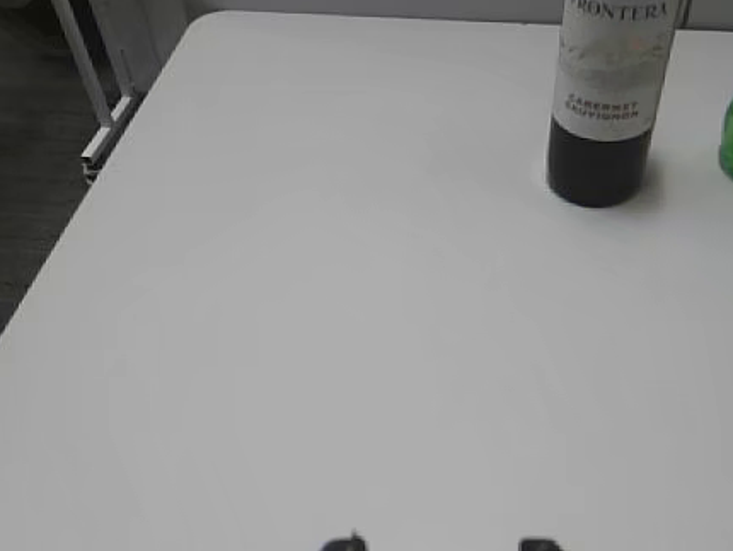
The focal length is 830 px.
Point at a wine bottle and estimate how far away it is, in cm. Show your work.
Location: (609, 98)
Edge pixels: (554, 90), (657, 105)
Size in the image = sqrt((657 - 554)^2 + (105 - 90)^2) = 104 px
Real size ≈ 5.7 cm
Distance from the camera = focal length * real size / size in the image = 830 * 5.7 / 104 = 45.5 cm
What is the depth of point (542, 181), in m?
0.543
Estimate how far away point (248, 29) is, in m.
0.692
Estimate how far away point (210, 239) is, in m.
0.525
